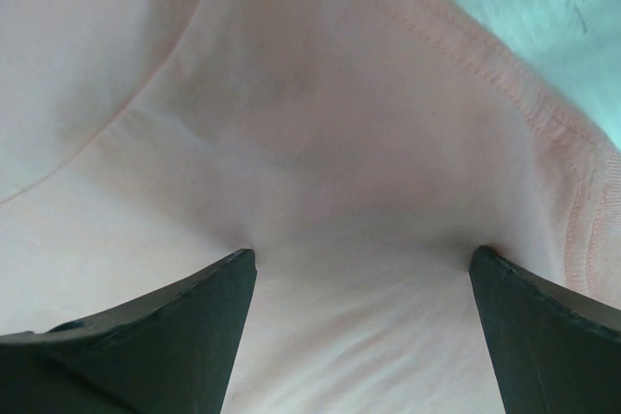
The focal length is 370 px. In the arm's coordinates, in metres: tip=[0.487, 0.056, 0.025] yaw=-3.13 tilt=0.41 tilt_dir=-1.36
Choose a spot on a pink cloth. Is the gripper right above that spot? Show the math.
Pink cloth: pixel (328, 172)
Going straight down, the gripper lands at: (361, 246)
Error right in the picture ≈ -0.012 m
Error up in the picture ≈ 0.033 m
Picture right, in the arm's axes = (cos(yaw), sin(yaw)) = (cos(-3.13), sin(-3.13)) = (-1.000, -0.012)
Picture up, in the arm's axes = (-sin(yaw), cos(yaw)) = (0.012, -1.000)
Move = error right × picture right + error up × picture up = -0.012 × (-1.000, -0.012) + 0.033 × (0.012, -1.000) = (0.012, -0.033) m
Goal = tip + move = (0.487, 0.056) + (0.012, -0.033) = (0.499, 0.023) m
Length of the move = √(0.012² + (-0.033)²) = 0.035 m
Lined up (within 0.02 m)? 0.035 ≥ 0.02, so no
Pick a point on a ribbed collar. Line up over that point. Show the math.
Ribbed collar: pixel (595, 216)
Going straight down, the gripper lands at: (361, 246)
Error right in the picture ≈ 0.089 m
Error up in the picture ≈ 0.016 m
Picture right, in the arm's axes = (cos(yaw), sin(yaw)) = (cos(-3.13), sin(-3.13)) = (-1.000, -0.012)
Picture up, in the arm's axes = (-sin(yaw), cos(yaw)) = (0.012, -1.000)
Move = error right × picture right + error up × picture up = 0.089 × (-1.000, -0.012) + 0.016 × (0.012, -1.000) = (-0.089, -0.017) m
Goal = tip + move = (0.487, 0.056) + (-0.089, -0.017) = (0.398, 0.039) m
Length of the move = √((-0.089)² + (-0.017)²) = 0.091 m
Lined up already (within 0.02 m)? 0.091 ≥ 0.02, so no
